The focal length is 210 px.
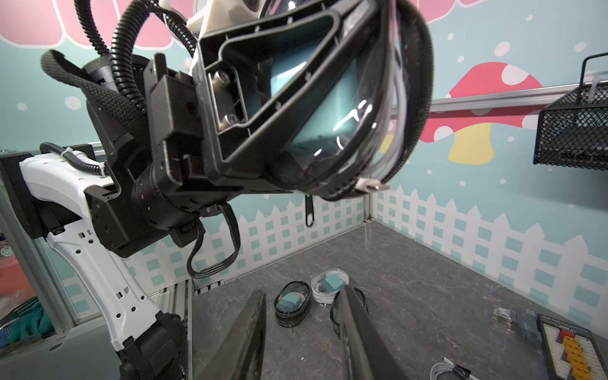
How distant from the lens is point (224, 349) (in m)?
0.07

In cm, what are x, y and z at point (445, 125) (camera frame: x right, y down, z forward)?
(42.6, -15.8, 61.6)

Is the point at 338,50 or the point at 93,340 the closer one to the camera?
the point at 338,50

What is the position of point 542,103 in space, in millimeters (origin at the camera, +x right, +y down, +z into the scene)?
(482, -148, 419)

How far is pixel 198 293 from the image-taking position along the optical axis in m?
0.65

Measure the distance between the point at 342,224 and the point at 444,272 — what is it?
407mm

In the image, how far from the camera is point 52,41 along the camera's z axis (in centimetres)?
45.3

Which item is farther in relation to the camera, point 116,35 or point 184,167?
point 116,35

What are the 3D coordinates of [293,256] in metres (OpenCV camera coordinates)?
(-0.019, 0.233, 0.735)

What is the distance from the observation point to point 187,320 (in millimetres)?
544

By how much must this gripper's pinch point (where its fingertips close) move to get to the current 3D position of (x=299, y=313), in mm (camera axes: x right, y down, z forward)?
(1, 227, 392)

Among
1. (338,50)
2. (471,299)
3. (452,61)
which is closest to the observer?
(338,50)

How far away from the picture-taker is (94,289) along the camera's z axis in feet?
1.02

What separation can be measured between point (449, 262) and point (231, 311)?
2.064 ft

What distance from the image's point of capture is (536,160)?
339mm

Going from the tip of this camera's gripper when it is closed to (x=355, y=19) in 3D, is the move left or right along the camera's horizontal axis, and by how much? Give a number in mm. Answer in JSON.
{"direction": "right", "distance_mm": 18}

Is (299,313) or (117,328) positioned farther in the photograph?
(299,313)

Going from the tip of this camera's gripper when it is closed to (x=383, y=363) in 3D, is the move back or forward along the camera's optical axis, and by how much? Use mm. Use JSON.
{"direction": "back", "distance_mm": 34}

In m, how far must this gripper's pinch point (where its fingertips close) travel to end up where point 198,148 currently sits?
0.08

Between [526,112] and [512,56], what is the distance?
0.390ft

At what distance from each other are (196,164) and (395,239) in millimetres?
791

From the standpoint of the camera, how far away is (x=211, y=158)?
91 mm

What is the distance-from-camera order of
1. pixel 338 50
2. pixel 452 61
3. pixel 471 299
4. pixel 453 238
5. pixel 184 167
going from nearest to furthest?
pixel 338 50, pixel 184 167, pixel 471 299, pixel 452 61, pixel 453 238

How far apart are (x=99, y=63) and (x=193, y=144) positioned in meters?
0.13

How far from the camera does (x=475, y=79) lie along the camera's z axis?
20.98 inches

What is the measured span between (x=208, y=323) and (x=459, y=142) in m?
0.80

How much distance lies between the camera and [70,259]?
1.017ft
